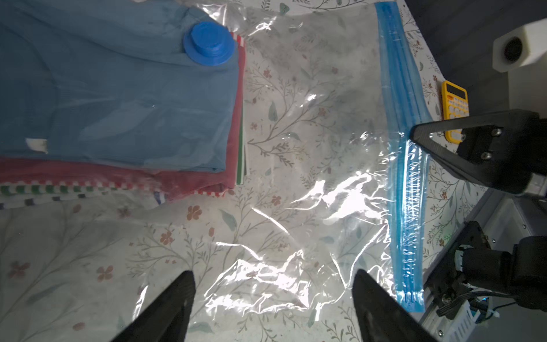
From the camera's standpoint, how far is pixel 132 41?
7.24 inches

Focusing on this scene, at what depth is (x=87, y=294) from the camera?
18.1cm

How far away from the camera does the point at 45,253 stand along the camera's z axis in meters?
0.175

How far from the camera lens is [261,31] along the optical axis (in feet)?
1.018

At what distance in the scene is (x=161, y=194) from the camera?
0.674ft

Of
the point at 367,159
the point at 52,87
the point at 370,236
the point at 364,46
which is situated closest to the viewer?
the point at 52,87

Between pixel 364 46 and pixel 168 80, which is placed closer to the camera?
pixel 168 80

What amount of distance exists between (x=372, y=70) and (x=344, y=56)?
0.234 ft

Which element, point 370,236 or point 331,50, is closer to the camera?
point 370,236

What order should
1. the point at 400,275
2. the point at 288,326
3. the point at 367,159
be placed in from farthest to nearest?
the point at 367,159 > the point at 288,326 > the point at 400,275

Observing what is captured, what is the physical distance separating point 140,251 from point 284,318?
0.595 ft

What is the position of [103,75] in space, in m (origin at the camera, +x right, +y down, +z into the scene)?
(-0.150, -0.079, 0.170)

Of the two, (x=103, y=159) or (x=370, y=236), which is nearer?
(x=103, y=159)

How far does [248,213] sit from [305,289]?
0.120 metres

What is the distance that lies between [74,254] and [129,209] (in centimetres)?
5.4

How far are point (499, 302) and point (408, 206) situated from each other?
42.5cm

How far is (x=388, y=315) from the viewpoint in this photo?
0.068 metres

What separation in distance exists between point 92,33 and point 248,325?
0.316 metres

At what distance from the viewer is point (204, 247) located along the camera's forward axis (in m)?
0.223

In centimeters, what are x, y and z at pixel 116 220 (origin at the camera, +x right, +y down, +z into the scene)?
(-16.0, 4.7, 19.8)

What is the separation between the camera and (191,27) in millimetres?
202

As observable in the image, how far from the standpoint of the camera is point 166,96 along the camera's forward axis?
0.188 meters

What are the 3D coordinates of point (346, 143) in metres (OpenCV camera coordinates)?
(0.123, -0.044, 0.330)
